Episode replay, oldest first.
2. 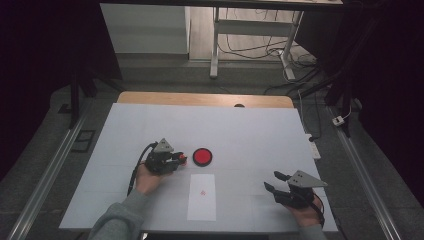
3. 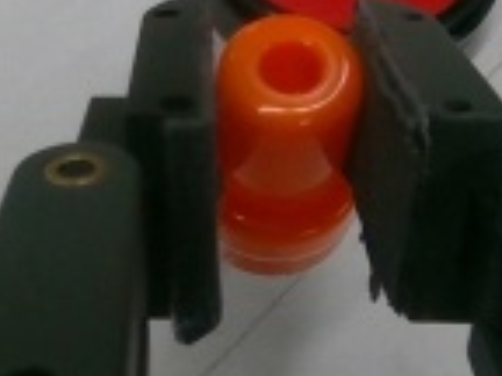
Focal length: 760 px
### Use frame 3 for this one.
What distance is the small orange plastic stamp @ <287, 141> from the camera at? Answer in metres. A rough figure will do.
0.10 meters

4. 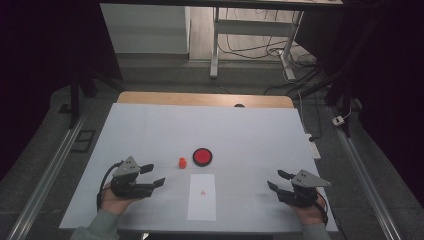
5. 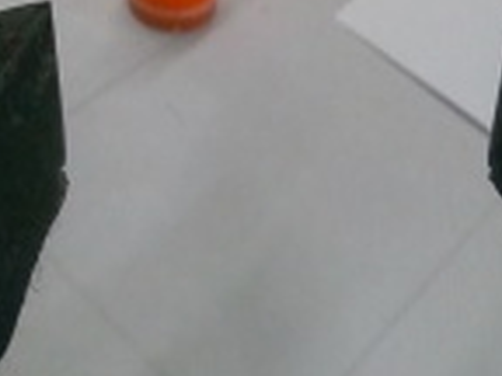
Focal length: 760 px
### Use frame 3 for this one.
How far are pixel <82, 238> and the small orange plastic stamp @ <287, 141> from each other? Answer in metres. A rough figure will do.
0.04 meters

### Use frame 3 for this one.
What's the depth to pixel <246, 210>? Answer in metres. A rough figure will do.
0.11 meters

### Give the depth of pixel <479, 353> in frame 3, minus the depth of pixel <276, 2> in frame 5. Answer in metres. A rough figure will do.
-0.13 meters

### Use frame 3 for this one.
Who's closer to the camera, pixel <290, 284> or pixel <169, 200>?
pixel <169, 200>

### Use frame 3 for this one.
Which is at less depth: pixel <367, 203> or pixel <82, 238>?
pixel <82, 238>

